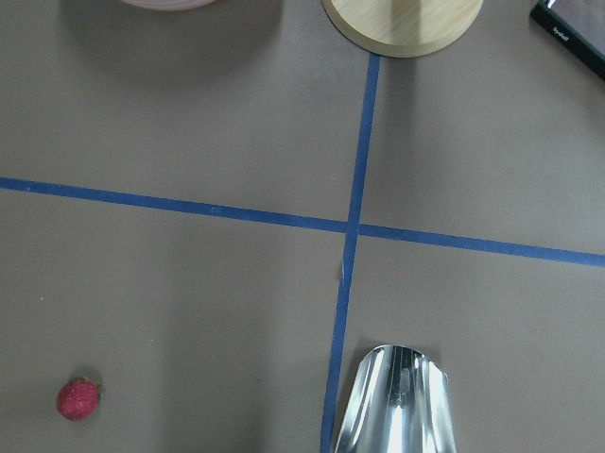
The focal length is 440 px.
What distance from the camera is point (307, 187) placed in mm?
383

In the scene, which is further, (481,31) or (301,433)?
(481,31)

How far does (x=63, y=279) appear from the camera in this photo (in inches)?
14.91

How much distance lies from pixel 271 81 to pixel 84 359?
11.47 inches

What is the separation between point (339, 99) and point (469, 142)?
0.395 ft

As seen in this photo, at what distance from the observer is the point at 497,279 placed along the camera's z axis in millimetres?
376

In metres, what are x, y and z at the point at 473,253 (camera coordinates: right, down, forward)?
(0.146, 0.025, 0.378)

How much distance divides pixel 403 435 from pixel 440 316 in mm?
101

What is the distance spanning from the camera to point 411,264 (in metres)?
0.377

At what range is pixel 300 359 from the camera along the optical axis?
0.372 metres

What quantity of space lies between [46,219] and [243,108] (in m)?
0.199

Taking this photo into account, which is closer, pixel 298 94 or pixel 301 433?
pixel 301 433

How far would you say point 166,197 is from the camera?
1.259 ft

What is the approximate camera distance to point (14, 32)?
1.303ft

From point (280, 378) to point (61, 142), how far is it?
0.283 m

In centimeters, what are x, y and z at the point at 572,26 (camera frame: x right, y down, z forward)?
(23.4, -17.3, 37.9)

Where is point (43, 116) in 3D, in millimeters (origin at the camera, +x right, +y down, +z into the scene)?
(-233, -97, 390)

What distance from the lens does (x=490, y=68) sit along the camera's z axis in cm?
39.1

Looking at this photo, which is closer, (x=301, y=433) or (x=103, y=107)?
(x=301, y=433)

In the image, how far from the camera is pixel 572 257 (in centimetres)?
37.7

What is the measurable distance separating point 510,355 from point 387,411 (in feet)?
0.386
